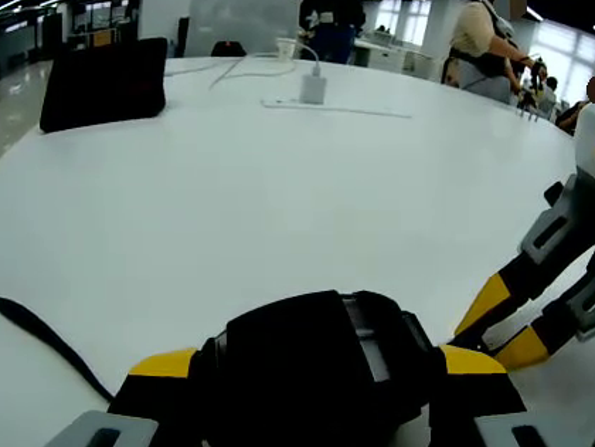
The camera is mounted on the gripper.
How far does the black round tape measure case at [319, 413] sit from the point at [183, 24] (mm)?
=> 5056 mm
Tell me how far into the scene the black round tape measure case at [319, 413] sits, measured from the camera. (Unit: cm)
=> 7.2 cm
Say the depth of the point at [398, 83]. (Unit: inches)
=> 36.5 in
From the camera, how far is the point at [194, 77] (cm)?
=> 64.5 cm
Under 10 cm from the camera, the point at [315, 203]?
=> no
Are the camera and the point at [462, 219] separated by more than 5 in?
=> yes
